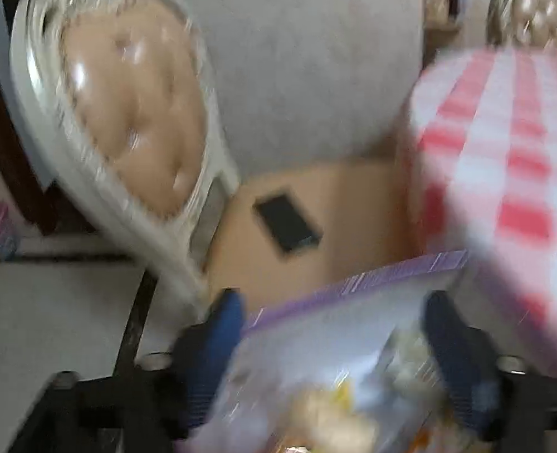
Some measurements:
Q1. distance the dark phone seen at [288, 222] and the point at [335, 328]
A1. About 15.2 inches.

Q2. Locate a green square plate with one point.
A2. This photo doesn't show any green square plate.

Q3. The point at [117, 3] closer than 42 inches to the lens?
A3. Yep.

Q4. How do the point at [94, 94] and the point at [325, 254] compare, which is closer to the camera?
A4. The point at [94, 94].

